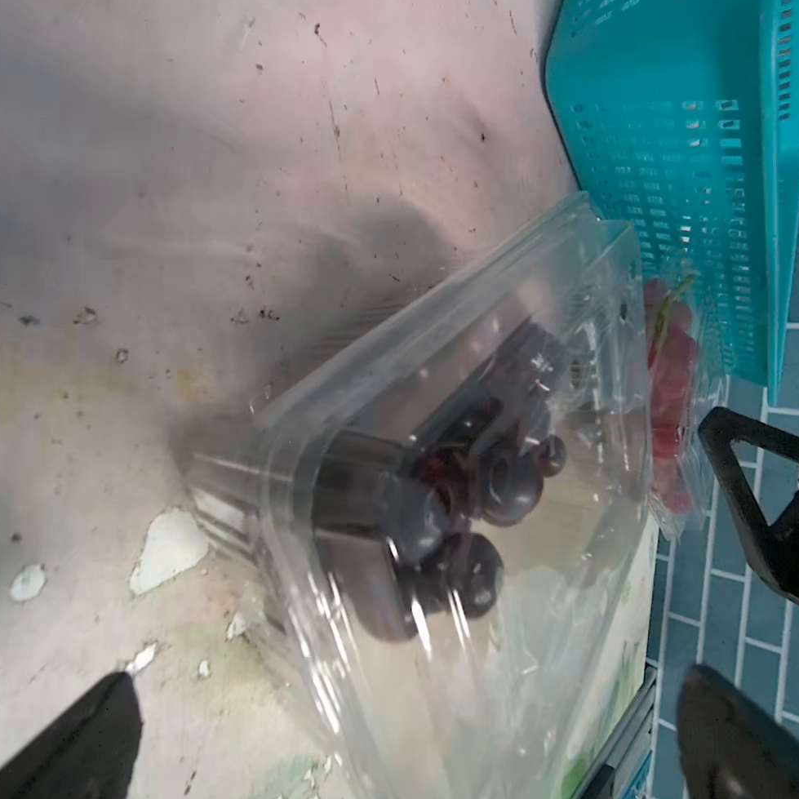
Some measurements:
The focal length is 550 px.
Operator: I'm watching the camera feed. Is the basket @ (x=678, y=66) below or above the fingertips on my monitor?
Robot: above
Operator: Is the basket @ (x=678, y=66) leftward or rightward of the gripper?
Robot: right
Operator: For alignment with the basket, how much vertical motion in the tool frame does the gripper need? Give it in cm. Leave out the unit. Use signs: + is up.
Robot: +8.8
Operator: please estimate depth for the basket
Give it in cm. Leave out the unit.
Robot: 23.4
